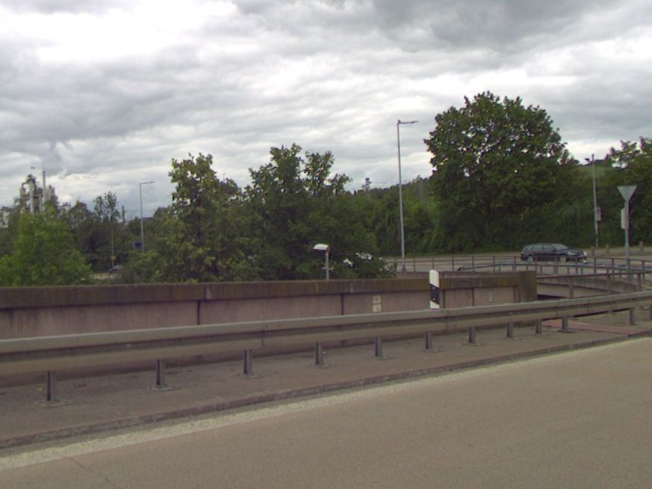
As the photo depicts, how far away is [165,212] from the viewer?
38.1m

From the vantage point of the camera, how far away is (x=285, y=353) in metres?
10.4

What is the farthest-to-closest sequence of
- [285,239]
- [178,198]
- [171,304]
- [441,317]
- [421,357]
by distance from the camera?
[285,239], [178,198], [441,317], [421,357], [171,304]

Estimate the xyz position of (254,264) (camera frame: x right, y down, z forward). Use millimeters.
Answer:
(-3854, 1023, 39195)

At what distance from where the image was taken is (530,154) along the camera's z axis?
78.0 meters

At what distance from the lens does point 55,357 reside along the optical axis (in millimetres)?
6245

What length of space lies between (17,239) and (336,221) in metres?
17.0

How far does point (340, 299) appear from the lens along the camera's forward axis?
11.6 m

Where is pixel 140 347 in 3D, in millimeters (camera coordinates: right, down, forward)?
(-1808, 976, 7033)

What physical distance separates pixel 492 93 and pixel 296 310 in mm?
74953

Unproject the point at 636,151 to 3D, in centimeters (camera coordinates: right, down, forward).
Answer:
(2744, -810, 7378)

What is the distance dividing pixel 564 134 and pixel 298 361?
7481 centimetres

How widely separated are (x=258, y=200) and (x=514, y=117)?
150 ft

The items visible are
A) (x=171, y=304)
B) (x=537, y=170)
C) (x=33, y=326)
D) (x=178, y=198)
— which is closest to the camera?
(x=33, y=326)

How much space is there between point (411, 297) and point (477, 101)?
238ft

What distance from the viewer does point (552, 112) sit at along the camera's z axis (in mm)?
80208

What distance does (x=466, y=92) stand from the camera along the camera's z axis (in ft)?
270

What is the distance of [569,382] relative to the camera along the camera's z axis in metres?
9.31

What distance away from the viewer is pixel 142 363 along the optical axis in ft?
28.3

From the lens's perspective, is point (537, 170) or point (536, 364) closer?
point (536, 364)

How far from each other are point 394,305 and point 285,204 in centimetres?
3082

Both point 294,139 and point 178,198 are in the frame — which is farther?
point 294,139
